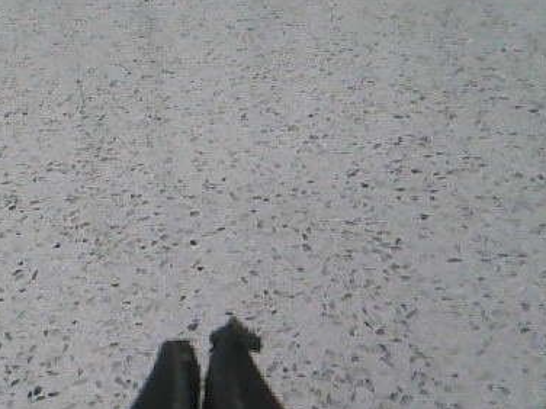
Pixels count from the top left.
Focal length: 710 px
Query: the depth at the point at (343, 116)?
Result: 26.5 cm.
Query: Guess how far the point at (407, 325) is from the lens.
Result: 18.3 cm.
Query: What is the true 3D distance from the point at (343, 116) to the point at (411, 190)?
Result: 5.0 cm.
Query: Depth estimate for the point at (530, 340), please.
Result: 17.8 cm.
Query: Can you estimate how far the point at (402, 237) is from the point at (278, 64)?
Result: 12.0 cm.
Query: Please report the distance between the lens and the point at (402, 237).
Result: 21.0 cm.
